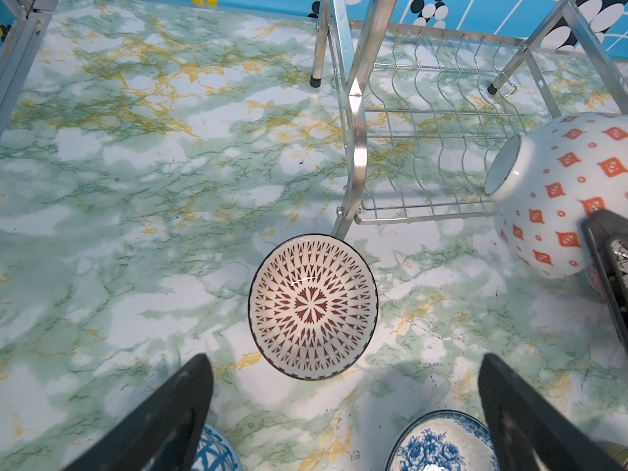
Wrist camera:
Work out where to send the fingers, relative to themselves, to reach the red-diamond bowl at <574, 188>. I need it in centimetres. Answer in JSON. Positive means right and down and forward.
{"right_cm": 13.8, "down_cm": -2.0, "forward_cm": 9.4}
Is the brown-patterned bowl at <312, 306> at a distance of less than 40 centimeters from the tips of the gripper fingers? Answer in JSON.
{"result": true}
